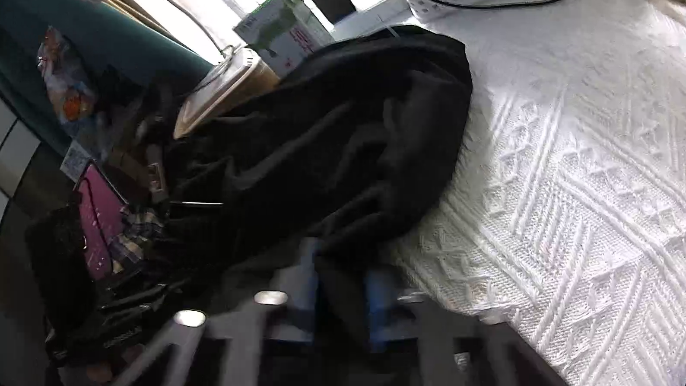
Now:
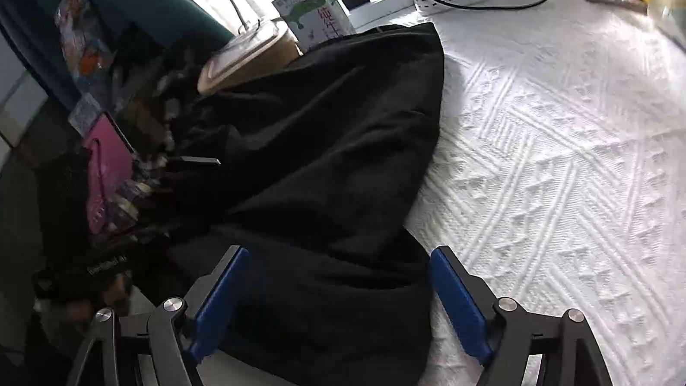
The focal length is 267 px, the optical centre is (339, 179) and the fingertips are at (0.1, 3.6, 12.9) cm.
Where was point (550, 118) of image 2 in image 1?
[613, 193]
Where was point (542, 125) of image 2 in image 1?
[603, 207]
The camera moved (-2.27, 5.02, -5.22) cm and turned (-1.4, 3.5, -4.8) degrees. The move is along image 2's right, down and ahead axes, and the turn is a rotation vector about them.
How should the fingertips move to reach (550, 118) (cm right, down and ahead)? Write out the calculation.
In image 1: (613, 193)
Lens distortion: too large to triangulate
Depth by eye ≈ 12.2 cm
Right of the camera ≈ 12.8 cm
Down from the camera ≈ -3.7 cm
Offset = (right, down, depth) − fingertips = (12.8, -3.7, 12.2) − (0.1, 3.6, 12.9) = (12.7, -7.3, -0.7) cm
Between the fingers? no
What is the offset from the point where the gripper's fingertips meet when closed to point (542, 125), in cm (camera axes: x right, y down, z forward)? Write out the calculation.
In image 1: (603, 207)
Lens distortion: too large to triangulate
Depth by eye ≈ 12.3 cm
Right of the camera ≈ 12.1 cm
Down from the camera ≈ -3.2 cm
Offset = (right, down, depth) − fingertips = (12.1, -3.2, 12.3) − (0.1, 3.6, 12.9) = (12.0, -6.8, -0.6) cm
Between the fingers? no
